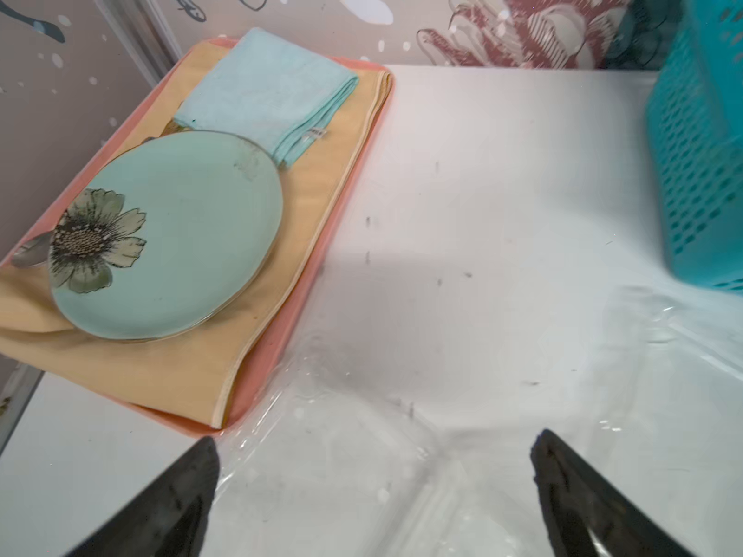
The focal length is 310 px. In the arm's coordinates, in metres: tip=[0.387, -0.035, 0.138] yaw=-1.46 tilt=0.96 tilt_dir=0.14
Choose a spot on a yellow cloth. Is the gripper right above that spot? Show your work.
Yellow cloth: at (141, 376)
Spot straight below the gripper: (376, 451)
Gap right in the picture ~ -0.158 m
Gap up in the picture ~ 0.042 m
Picture right, in the arm's axes = (cos(yaw), sin(yaw)) = (cos(-1.46), sin(-1.46)) = (0.111, -0.994)
Picture up, in the arm's axes = (-sin(yaw), cos(yaw)) = (0.994, 0.111)
Move = gap right * picture right + gap up * picture up = -0.158 * (0.111, -0.994) + 0.042 * (0.994, 0.111) = (0.024, 0.162) m
New position = tip + move = (0.387, -0.035) + (0.024, 0.162) = (0.411, 0.127) m
Distance to move = sqrt(0.024**2 + 0.162**2) = 0.164 m
Lined up (within 0.02 m)? 0.164 >= 0.02, so no
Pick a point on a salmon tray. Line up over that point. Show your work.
Salmon tray: at (250, 390)
Spot straight below the gripper: (376, 451)
Gap right in the picture ~ -0.088 m
Gap up in the picture ~ 0.035 m
Picture right, in the arm's axes = (cos(yaw), sin(yaw)) = (cos(-1.46), sin(-1.46)) = (0.111, -0.994)
Picture up, in the arm's axes = (-sin(yaw), cos(yaw)) = (0.994, 0.111)
Move = gap right * picture right + gap up * picture up = -0.088 * (0.111, -0.994) + 0.035 * (0.994, 0.111) = (0.025, 0.091) m
New position = tip + move = (0.387, -0.035) + (0.025, 0.091) = (0.412, 0.056) m
Distance to move = sqrt(0.025**2 + 0.091**2) = 0.094 m
Lined up to begin with (within 0.02 m)? 0.094 >= 0.02, so no
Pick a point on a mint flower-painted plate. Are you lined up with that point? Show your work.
Mint flower-painted plate: at (196, 230)
Spot straight below the gripper: (376, 451)
Gap right in the picture ~ -0.153 m
Gap up in the picture ~ 0.156 m
Picture right, in the arm's axes = (cos(yaw), sin(yaw)) = (cos(-1.46), sin(-1.46)) = (0.111, -0.994)
Picture up, in the arm's axes = (-sin(yaw), cos(yaw)) = (0.994, 0.111)
Move = gap right * picture right + gap up * picture up = -0.153 * (0.111, -0.994) + 0.156 * (0.994, 0.111) = (0.138, 0.169) m
New position = tip + move = (0.387, -0.035) + (0.138, 0.169) = (0.525, 0.134) m
Distance to move = sqrt(0.138**2 + 0.169**2) = 0.218 m
Lined up (within 0.02 m)? 0.218 >= 0.02, so no
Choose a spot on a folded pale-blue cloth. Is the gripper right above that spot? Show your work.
Folded pale-blue cloth: at (266, 87)
Spot straight below the gripper: (376, 451)
Gap right in the picture ~ -0.114 m
Gap up in the picture ~ 0.323 m
Picture right, in the arm's axes = (cos(yaw), sin(yaw)) = (cos(-1.46), sin(-1.46)) = (0.111, -0.994)
Picture up, in the arm's axes = (-sin(yaw), cos(yaw)) = (0.994, 0.111)
Move = gap right * picture right + gap up * picture up = -0.114 * (0.111, -0.994) + 0.323 * (0.994, 0.111) = (0.308, 0.149) m
New position = tip + move = (0.387, -0.035) + (0.308, 0.149) = (0.695, 0.114) m
Distance to move = sqrt(0.308**2 + 0.149**2) = 0.342 m
Lined up (within 0.02 m)? 0.342 >= 0.02, so no
